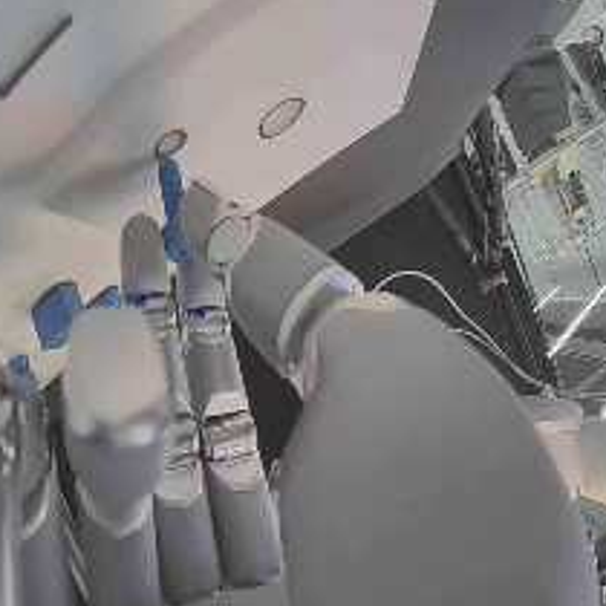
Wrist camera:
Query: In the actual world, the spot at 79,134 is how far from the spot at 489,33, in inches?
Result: 9.5 in
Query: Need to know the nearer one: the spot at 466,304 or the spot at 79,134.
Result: the spot at 79,134
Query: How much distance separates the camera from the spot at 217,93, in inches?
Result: 5.0 in
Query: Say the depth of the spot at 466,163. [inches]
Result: 29.8 in
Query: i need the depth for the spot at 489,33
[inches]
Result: 8.6 in
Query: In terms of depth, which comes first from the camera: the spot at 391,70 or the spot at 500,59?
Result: the spot at 391,70
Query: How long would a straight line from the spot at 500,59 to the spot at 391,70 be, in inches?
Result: 6.0 in
